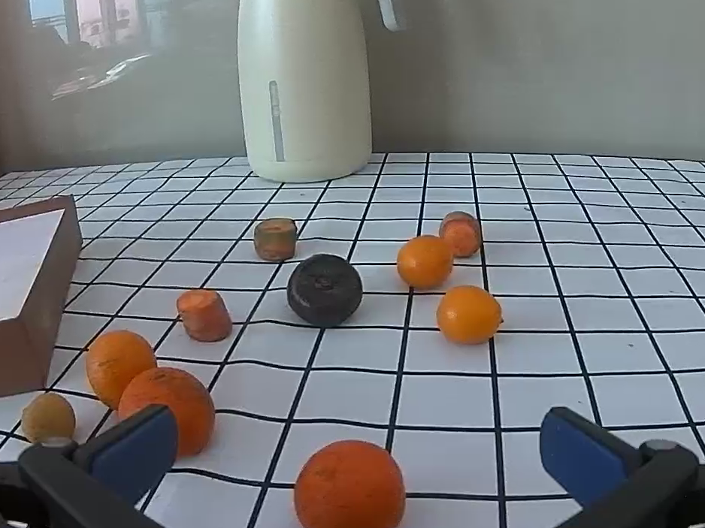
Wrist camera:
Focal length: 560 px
Question: If someone said the orange located at x=351, y=485 is nearer the camera than the dark round fruit located at x=326, y=285, would they be wrong or right?
[A] wrong
[B] right
Answer: [B] right

Question: After mirroring the image top-to-bottom, which would appear higher, the orange located at x=351, y=485 or the dark round fruit located at x=326, y=285?
[A] the dark round fruit
[B] the orange
Answer: [B] the orange

Question: Reading the picture upward from its lower edge, which comes last, the dark round fruit located at x=326, y=285 or the orange located at x=351, y=485?
[A] the orange
[B] the dark round fruit
Answer: [B] the dark round fruit

